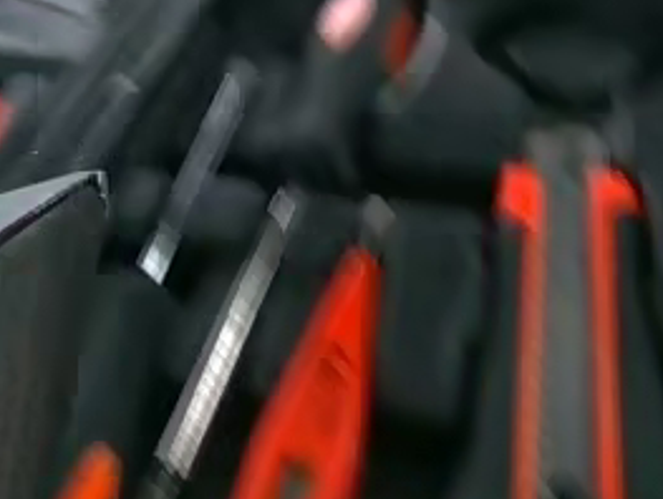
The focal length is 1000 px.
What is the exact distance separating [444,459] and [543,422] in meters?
0.019

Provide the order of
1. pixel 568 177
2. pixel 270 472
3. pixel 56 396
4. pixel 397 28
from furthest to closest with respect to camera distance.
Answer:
pixel 397 28 > pixel 568 177 > pixel 270 472 > pixel 56 396

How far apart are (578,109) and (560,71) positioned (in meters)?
0.016

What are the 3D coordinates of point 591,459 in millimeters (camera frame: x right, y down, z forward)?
(43, 35, 167)

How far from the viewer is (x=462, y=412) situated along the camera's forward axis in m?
0.180

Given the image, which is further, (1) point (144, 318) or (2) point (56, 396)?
(1) point (144, 318)

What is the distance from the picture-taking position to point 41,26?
0.875 feet

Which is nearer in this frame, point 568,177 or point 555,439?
point 555,439

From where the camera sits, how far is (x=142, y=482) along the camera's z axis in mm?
168

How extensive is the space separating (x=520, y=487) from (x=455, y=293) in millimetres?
41

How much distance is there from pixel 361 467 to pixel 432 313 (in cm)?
3.1

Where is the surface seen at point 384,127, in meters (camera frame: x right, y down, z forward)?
(0.012, -0.029, 0.233)

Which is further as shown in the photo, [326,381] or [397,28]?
[397,28]

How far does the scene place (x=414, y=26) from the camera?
0.897 feet

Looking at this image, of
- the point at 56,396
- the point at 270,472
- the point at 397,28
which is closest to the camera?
the point at 56,396

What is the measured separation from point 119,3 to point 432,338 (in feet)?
0.480

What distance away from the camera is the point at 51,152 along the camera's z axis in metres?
0.217

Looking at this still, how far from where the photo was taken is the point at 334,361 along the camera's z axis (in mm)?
182

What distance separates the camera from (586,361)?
0.182 metres

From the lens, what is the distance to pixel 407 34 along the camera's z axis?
0.268m

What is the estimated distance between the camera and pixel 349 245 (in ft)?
0.670

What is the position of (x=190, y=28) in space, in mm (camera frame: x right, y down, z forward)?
(-38, -59, 262)

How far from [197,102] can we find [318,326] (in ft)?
0.270
